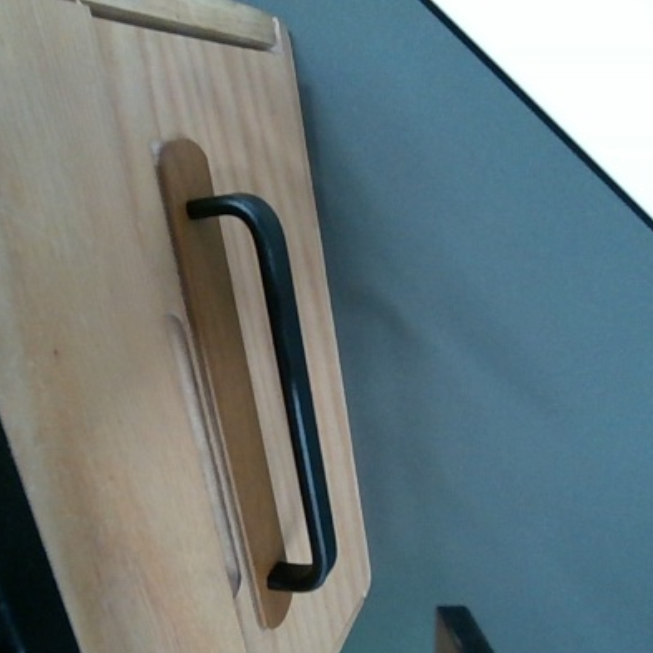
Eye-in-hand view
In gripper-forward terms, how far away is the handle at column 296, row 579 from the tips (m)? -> ~0.118 m
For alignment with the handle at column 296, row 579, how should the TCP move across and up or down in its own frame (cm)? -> Right: 1.6 cm, then down: 4.1 cm
